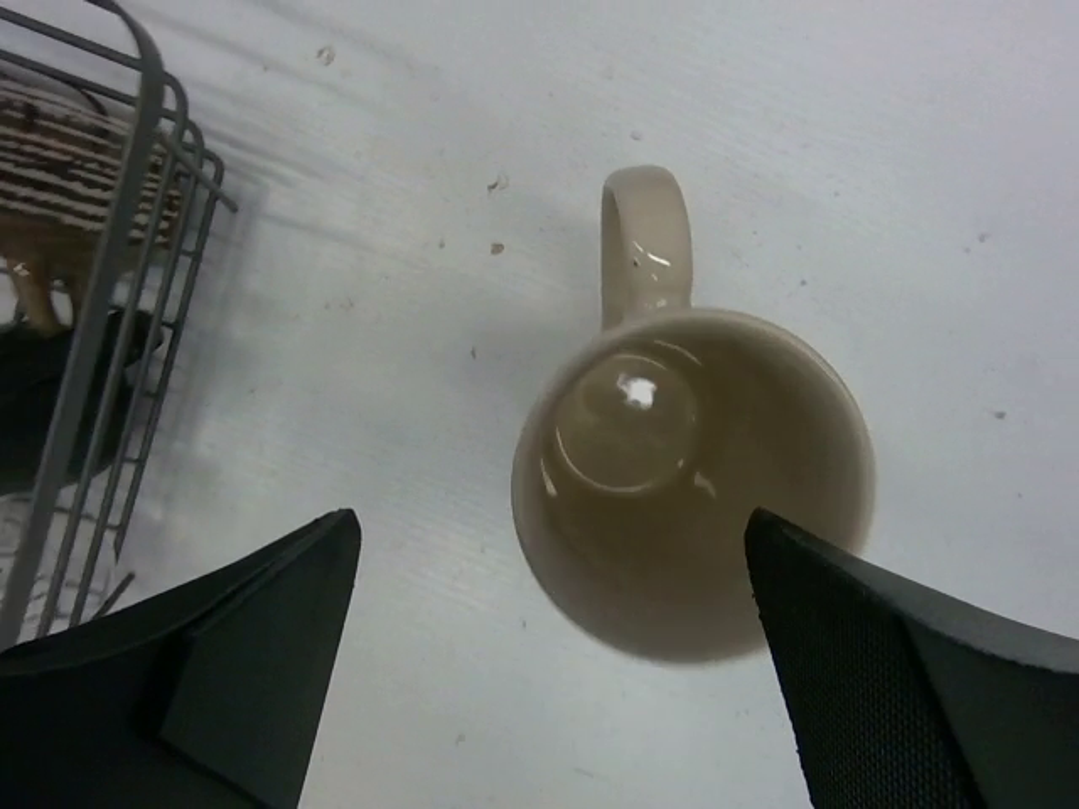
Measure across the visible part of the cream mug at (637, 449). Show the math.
Physical span: about 8.4 cm
Opposite edges: (522, 545), (783, 328)
Span in the image = sqrt((783 - 522)^2 + (545 - 328)^2) = 339 px
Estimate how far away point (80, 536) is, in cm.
29.7
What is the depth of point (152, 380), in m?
0.290
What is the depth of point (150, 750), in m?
0.073
